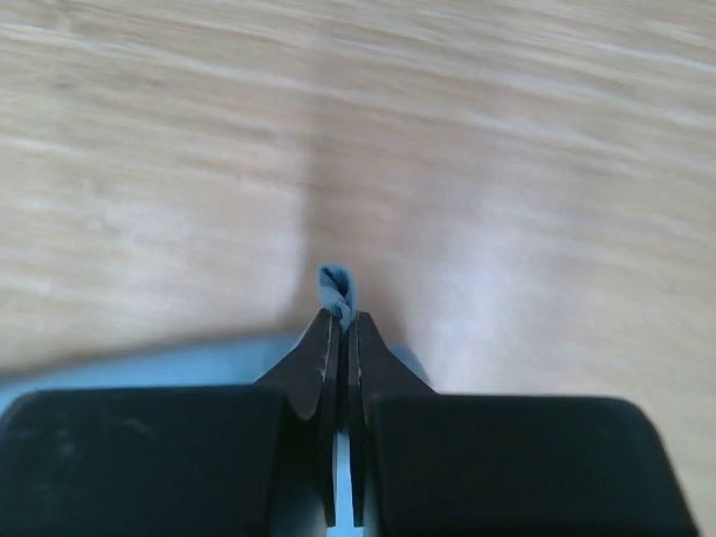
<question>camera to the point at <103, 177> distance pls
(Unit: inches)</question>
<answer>7.4</answer>
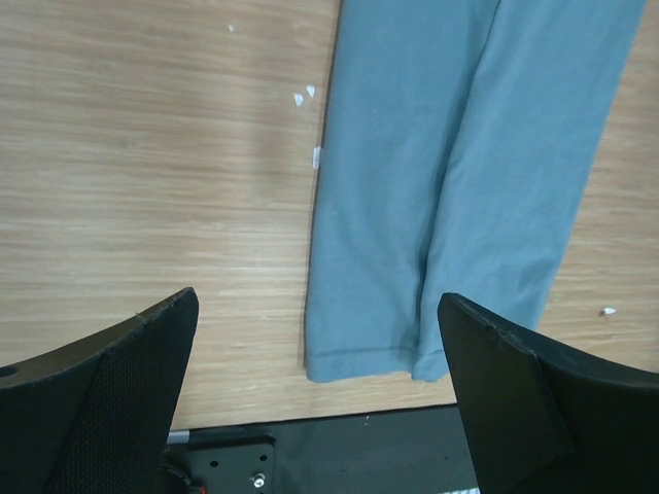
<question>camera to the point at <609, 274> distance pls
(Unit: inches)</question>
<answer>15.8</answer>
